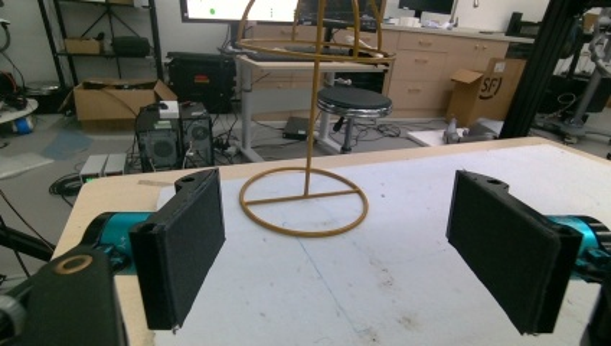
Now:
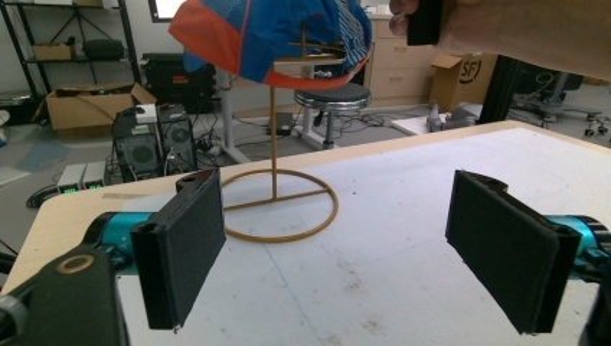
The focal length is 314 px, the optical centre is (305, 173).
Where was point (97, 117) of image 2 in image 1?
[120, 111]
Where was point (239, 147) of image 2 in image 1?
[256, 149]
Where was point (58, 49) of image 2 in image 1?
[88, 44]
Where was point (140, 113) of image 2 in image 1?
[163, 108]
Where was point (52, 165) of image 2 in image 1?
[75, 154]
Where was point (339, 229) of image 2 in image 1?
[370, 229]
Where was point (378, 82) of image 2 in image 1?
[396, 94]
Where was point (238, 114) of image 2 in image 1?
[256, 116]
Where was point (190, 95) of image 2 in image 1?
[211, 95]
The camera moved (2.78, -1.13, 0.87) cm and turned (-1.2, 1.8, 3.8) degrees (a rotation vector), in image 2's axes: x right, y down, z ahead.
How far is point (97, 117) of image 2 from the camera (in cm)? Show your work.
In image 1: (120, 111)
Lens distortion: small
With the camera's turn undone = (120, 111) rotated by (1.2, -1.8, -3.8) degrees = (102, 116)
Shift in x = 102 − 97 = 5 px, too small to triangulate
Estimated depth ≈ 215.5 cm
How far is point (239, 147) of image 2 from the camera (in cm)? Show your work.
In image 1: (256, 149)
Lens distortion: small
With the camera's turn undone = (256, 149) rotated by (1.2, -1.8, -3.8) degrees = (244, 146)
Shift in x = 244 − 239 = 5 px, too small to triangulate
Estimated depth ≈ 216.6 cm
